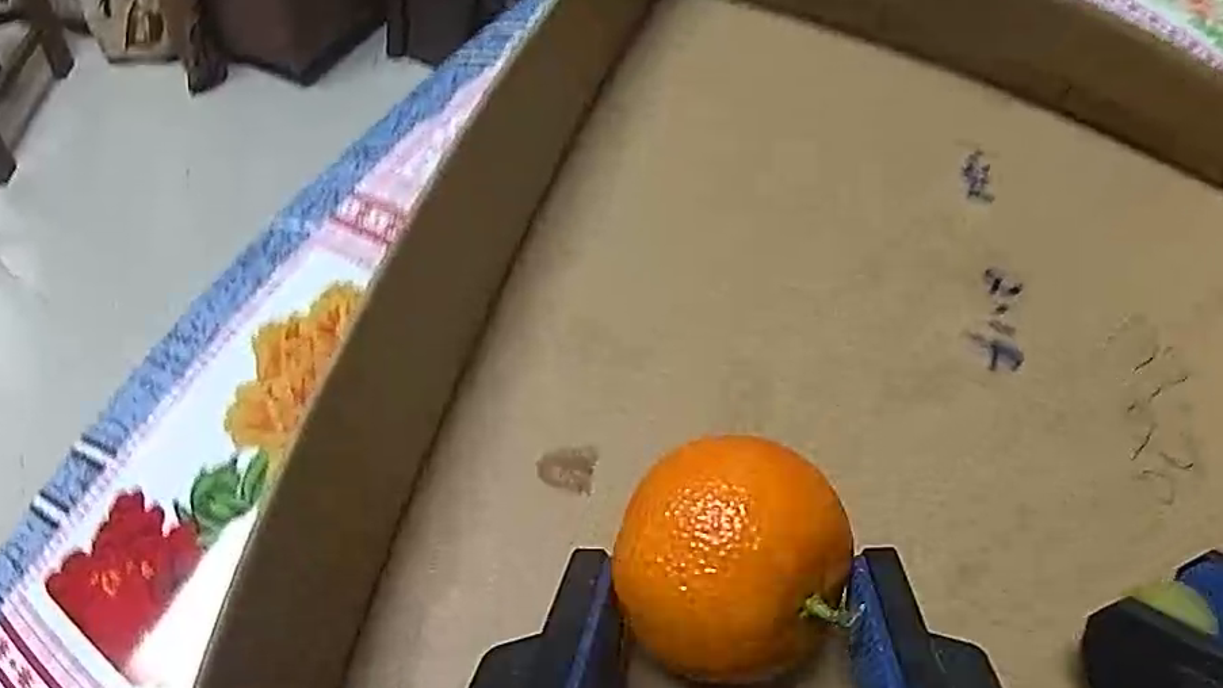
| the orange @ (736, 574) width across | 1.3 inches. |
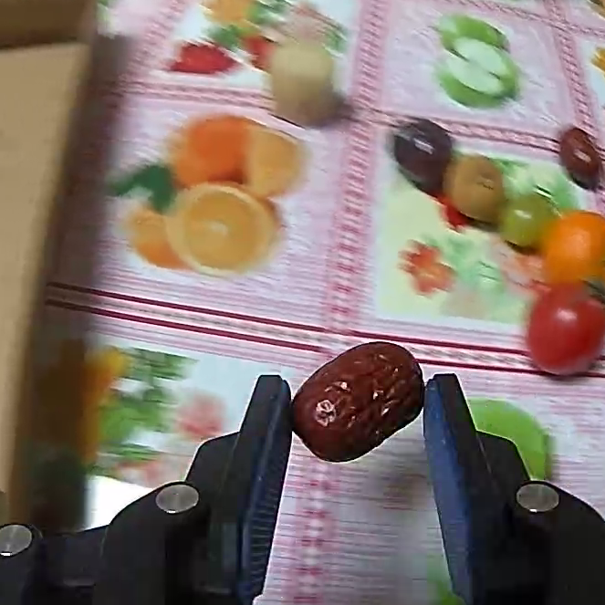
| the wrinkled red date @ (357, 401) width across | 0.9 inches. |
